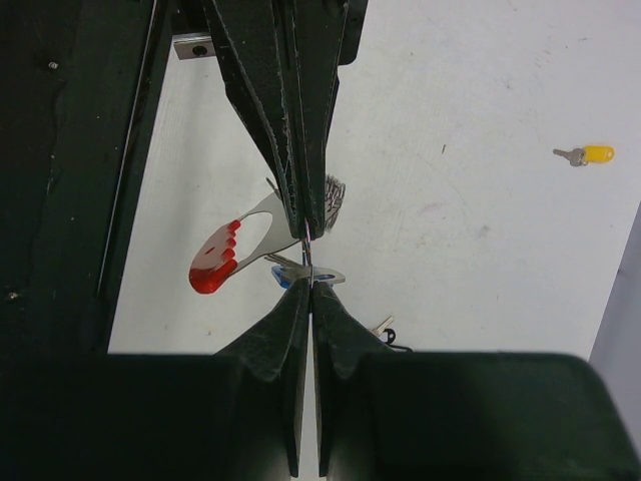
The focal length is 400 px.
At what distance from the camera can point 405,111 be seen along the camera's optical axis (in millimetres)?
492

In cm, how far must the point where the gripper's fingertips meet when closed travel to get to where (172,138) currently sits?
35.1

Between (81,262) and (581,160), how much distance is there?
0.667m

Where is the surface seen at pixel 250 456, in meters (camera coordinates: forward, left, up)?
(0.051, 0.009, -0.029)

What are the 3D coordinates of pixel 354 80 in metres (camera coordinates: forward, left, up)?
(0.471, -0.043, 0.190)

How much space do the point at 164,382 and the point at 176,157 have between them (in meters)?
0.444

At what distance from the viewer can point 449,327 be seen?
0.555 m

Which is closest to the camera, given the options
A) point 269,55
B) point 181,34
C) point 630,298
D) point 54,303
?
point 269,55

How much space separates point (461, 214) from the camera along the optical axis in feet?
1.749

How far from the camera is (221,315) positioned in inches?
18.72

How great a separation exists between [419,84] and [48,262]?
47.6 centimetres

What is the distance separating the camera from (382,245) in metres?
0.512

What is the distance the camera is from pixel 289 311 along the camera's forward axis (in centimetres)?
10.8

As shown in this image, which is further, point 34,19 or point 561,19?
point 561,19

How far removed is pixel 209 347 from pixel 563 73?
0.593 m

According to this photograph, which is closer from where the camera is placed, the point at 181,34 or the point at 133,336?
the point at 181,34

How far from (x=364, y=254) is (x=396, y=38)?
10.51 inches

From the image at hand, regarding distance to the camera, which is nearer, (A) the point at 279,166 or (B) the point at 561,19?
(A) the point at 279,166

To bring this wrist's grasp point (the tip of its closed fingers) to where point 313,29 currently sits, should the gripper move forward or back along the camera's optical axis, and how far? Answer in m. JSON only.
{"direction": "back", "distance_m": 0.029}

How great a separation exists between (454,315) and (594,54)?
16.22 inches

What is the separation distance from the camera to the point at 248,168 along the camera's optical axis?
0.458m

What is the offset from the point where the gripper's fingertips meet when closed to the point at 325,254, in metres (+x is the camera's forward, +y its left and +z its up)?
(0.346, -0.011, 0.000)

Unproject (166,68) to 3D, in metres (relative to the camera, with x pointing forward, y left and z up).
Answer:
(0.424, 0.164, 0.185)

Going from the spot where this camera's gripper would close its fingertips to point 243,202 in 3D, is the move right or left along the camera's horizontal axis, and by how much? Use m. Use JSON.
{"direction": "left", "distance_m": 0.084}

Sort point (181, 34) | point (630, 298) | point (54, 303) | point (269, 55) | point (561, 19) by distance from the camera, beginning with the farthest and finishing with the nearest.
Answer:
point (630, 298) > point (561, 19) > point (54, 303) > point (181, 34) > point (269, 55)

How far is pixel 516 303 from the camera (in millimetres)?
577

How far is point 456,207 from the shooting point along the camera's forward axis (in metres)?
0.530
